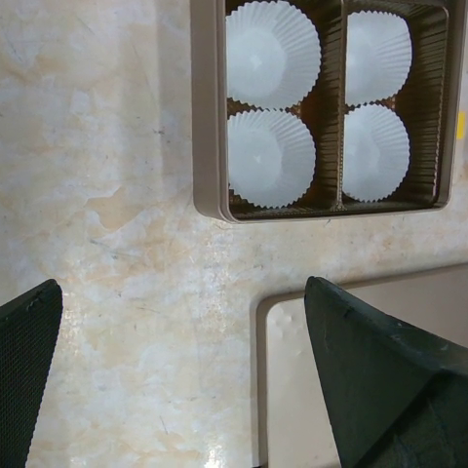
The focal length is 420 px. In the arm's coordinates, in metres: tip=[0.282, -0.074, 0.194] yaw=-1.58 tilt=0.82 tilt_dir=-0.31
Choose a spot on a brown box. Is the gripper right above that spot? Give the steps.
Brown box: pixel (424, 102)
Spot straight below the gripper: (110, 238)
Gap right in the picture ≈ 0.253 m
Gap up in the picture ≈ 0.111 m
Picture right, in the arm's axes = (cos(yaw), sin(yaw)) = (cos(-1.58), sin(-1.58)) = (-0.009, -1.000)
Picture up, in the arm's axes = (-sin(yaw), cos(yaw)) = (1.000, -0.009)
Move = gap right × picture right + gap up × picture up = 0.253 × (-0.009, -1.000) + 0.111 × (1.000, -0.009) = (0.109, -0.254) m
New position = tip + move = (0.282, -0.074) + (0.109, -0.254) = (0.391, -0.328) m
Length of the move = √(0.109² + (-0.254)²) = 0.276 m
Lined up (within 0.02 m)? 0.276 ≥ 0.02, so no
